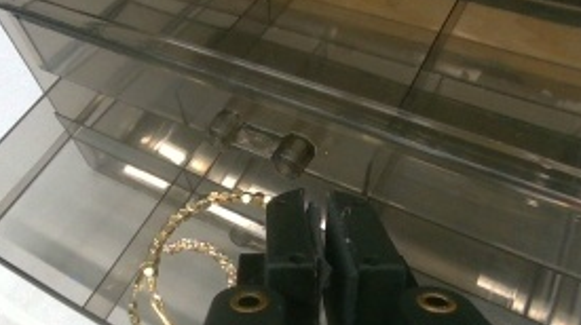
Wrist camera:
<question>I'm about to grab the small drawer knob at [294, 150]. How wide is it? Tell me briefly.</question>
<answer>About 0.013 meters.</answer>
